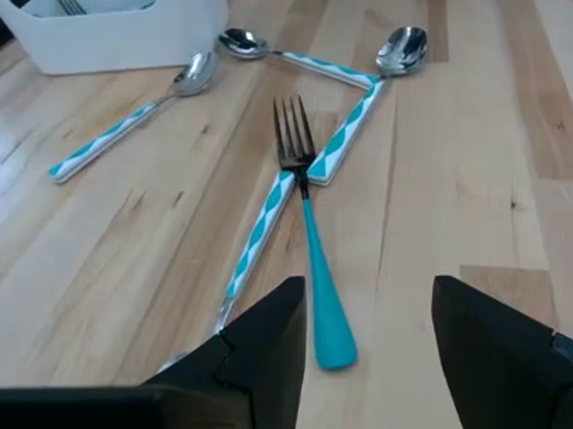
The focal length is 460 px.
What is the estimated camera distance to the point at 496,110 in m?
0.331

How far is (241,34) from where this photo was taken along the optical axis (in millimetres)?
445

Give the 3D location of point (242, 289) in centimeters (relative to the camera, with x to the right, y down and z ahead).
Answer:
(-2.3, 4.0, 24.9)

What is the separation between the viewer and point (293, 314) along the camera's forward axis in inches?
3.32

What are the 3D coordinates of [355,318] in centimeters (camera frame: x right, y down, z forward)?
(3.5, 5.2, 22.6)

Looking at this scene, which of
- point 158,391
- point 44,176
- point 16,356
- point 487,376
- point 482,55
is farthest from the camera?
point 482,55

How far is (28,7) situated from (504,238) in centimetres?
49.2

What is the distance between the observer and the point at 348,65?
408 mm

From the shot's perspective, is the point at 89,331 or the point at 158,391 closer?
the point at 158,391

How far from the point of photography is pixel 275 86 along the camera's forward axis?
39.8 cm

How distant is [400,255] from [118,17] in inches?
12.92

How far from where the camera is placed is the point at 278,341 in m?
0.073

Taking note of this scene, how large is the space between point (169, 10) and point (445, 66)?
24.4cm

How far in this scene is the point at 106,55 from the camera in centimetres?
44.2

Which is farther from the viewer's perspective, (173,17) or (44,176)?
(173,17)

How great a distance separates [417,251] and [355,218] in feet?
0.143

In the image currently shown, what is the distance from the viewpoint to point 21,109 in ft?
1.411

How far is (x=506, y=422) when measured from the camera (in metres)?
0.069

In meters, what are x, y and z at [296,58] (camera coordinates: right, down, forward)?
(0.010, -0.141, 0.415)

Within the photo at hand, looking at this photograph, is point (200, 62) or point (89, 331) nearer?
point (89, 331)

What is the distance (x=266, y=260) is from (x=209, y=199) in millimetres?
70

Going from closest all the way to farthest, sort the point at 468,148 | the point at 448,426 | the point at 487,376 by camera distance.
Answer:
the point at 487,376 → the point at 448,426 → the point at 468,148

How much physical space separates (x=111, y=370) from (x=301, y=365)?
167 mm
